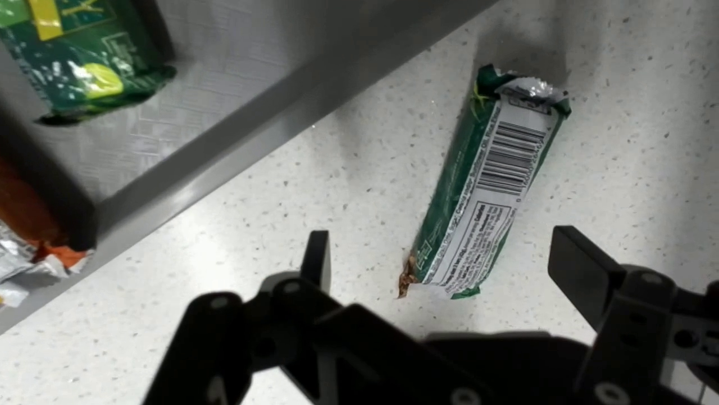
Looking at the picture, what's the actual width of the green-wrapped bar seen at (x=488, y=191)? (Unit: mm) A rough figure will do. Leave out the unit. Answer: 40
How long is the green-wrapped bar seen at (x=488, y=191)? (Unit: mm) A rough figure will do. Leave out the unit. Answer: 110
